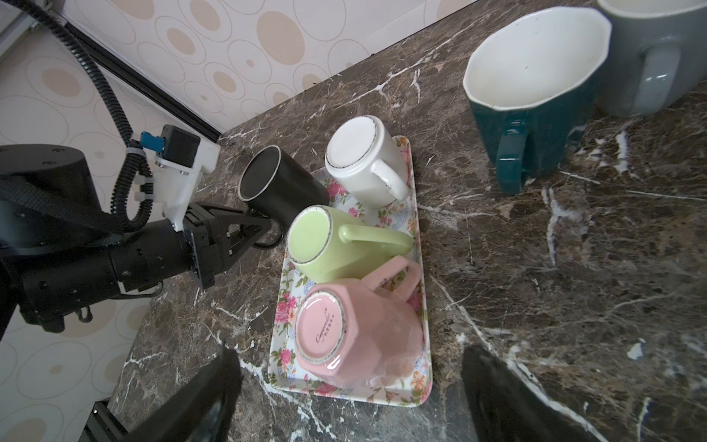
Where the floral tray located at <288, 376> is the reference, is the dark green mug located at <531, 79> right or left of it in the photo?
right
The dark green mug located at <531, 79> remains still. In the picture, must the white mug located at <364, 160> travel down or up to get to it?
up
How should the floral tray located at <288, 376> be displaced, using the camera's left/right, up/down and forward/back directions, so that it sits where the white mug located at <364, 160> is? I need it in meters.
right: 0.094 m; up: 0.244 m; back: 0.044 m
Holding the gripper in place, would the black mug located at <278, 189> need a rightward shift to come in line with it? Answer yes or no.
yes
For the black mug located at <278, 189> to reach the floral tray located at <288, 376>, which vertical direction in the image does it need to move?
down
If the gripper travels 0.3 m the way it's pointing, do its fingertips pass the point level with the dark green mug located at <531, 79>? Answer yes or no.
yes
